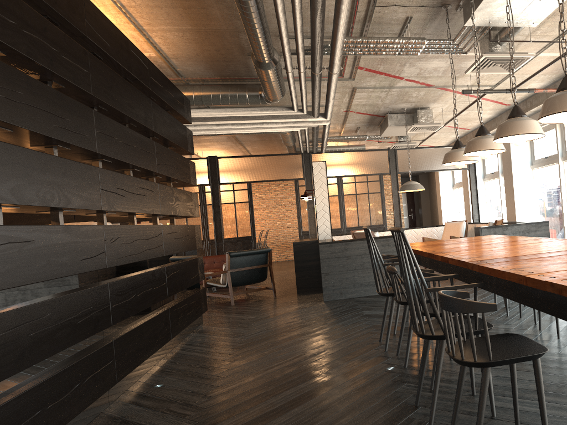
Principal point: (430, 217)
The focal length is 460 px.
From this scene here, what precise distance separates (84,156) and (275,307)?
3.50 m

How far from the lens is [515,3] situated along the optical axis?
402 cm

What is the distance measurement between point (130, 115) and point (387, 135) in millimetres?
6397

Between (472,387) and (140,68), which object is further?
(140,68)

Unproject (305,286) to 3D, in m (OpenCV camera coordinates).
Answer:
(-2.01, 1.13, 7.49)

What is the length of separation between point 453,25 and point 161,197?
3.41m

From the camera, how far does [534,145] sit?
955 cm

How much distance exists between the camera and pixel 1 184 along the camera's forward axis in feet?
6.86

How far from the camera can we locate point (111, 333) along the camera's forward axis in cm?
317

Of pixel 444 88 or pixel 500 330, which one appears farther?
pixel 444 88

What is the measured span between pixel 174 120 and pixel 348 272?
287 cm

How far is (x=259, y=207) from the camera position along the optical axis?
1470 centimetres

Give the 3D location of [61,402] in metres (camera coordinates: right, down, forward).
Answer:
(-1.93, 0.97, 2.41)

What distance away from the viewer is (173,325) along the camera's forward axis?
4327 millimetres

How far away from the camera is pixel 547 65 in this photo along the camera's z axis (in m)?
5.58

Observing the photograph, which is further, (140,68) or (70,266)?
(140,68)

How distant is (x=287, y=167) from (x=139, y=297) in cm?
706

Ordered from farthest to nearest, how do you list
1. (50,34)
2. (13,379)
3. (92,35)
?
(92,35) > (50,34) > (13,379)

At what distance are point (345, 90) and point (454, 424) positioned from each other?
19.4 ft

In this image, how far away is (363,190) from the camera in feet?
38.7

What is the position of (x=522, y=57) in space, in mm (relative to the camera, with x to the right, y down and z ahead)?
(1046, -1813, 5221)

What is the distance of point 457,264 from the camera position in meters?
2.86

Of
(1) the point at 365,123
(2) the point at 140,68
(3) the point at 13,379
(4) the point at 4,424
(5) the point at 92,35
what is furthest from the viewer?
(1) the point at 365,123
